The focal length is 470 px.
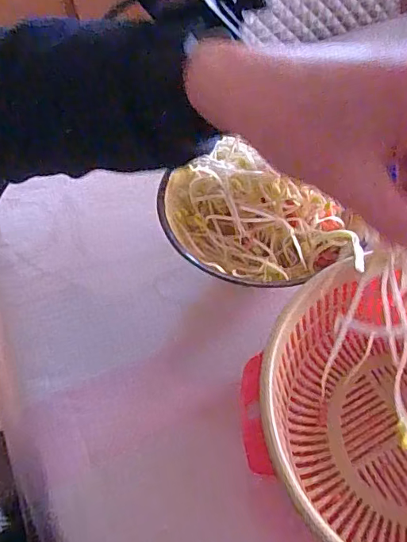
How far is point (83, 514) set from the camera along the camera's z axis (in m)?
0.352

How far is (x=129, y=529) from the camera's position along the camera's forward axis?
1.139 ft

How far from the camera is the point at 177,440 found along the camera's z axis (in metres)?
0.376

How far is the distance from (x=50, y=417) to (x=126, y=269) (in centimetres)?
13.8

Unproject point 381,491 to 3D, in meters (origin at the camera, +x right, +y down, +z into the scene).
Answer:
(0.121, 0.147, 0.323)

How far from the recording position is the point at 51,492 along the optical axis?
359 mm

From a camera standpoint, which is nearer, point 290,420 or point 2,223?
point 290,420

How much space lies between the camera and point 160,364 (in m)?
0.406

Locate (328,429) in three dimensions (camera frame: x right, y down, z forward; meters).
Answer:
(0.092, 0.114, 0.349)

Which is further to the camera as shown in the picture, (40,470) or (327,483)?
(40,470)

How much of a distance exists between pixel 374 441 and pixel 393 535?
56 mm

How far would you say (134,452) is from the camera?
37.2 cm

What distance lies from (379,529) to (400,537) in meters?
0.013

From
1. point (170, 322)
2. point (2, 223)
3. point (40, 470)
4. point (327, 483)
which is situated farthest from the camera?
point (2, 223)

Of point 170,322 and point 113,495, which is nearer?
point 113,495

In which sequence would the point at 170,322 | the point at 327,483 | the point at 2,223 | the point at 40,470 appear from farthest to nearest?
the point at 2,223 > the point at 170,322 > the point at 40,470 > the point at 327,483

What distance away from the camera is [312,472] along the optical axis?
33.4 centimetres

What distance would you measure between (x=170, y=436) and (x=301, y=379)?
10.8cm

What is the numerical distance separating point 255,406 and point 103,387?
150mm

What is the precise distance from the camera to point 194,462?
36.9 centimetres

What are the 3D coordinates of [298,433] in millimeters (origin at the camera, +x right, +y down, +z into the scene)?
(70, 115, 347)

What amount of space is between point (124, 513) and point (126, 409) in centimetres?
6.9

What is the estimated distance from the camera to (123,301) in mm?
441
